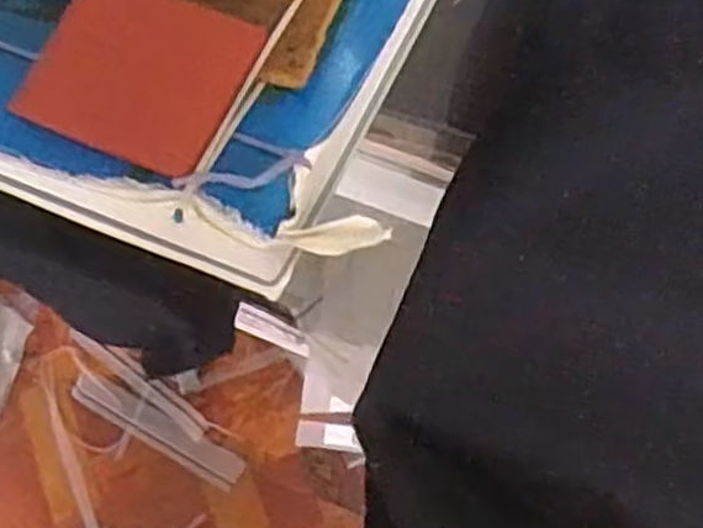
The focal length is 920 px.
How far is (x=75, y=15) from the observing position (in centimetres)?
41.3

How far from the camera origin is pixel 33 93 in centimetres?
40.3

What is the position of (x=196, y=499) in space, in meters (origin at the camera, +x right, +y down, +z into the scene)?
(-0.236, 0.357, 1.411)

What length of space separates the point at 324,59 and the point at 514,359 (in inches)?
8.26

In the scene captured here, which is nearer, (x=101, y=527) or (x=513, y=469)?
(x=513, y=469)

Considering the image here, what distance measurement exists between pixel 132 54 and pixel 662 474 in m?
0.352

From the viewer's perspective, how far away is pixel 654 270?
551 mm

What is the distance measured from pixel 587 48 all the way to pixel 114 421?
1.071 meters

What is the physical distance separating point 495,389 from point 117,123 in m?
0.257

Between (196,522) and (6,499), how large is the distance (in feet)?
0.979

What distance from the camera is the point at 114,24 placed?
409 mm

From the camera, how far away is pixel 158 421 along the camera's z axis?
1445mm

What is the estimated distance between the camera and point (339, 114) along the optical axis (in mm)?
414

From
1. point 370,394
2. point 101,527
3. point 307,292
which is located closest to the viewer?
point 370,394

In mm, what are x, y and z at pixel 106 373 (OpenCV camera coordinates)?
(-391, 174, 1464)

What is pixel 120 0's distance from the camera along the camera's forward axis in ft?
1.351

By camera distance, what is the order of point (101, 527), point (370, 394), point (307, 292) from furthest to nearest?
point (101, 527) → point (307, 292) → point (370, 394)

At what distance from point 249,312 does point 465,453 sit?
0.613 metres

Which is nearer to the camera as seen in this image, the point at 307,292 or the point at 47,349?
the point at 307,292

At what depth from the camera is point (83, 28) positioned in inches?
16.11

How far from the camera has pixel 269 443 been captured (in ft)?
4.673

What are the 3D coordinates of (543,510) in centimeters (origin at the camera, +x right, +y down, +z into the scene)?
(10.2, 13.1, 50.6)

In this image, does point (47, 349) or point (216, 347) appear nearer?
point (216, 347)
